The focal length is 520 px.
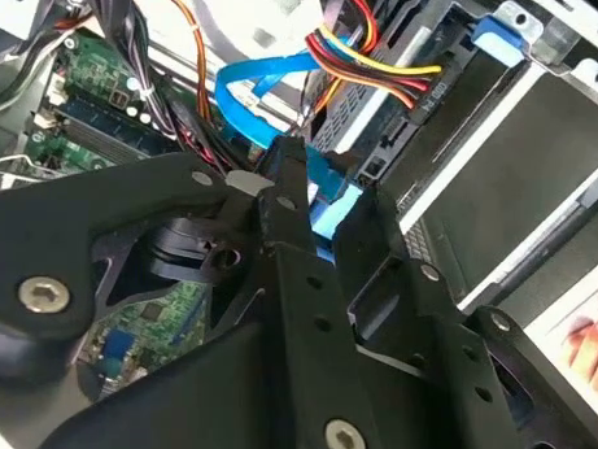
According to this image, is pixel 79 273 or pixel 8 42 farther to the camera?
pixel 8 42

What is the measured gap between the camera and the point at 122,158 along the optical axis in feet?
1.110

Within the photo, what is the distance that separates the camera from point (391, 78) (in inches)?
7.02

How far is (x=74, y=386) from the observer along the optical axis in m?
0.067

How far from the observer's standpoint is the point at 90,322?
66mm

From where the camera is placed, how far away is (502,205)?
0.257m

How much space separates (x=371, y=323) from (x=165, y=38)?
0.854 feet

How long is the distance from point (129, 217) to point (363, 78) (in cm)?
11.7

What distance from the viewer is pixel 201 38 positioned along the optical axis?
0.300 meters

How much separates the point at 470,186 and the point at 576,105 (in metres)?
0.079

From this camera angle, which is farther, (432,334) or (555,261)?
(555,261)

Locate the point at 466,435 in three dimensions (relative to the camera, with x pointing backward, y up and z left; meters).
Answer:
(-0.074, -0.030, -0.024)

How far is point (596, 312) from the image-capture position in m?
0.440

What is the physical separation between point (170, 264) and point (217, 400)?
41 mm

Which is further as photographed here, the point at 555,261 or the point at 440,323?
the point at 555,261

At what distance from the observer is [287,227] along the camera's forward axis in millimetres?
107

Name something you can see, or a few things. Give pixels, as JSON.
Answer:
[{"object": "flat blue disk wire", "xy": [265, 83]}]

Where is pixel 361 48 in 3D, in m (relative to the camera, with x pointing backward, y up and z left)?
(-0.240, 0.082, -0.029)
